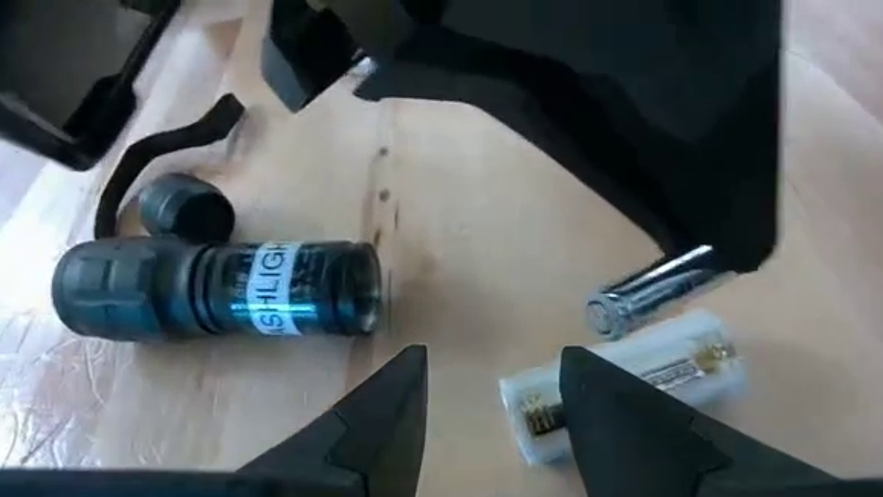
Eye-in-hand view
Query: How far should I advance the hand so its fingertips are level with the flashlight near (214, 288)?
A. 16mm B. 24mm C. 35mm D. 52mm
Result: C
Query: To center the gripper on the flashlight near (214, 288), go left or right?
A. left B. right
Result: A
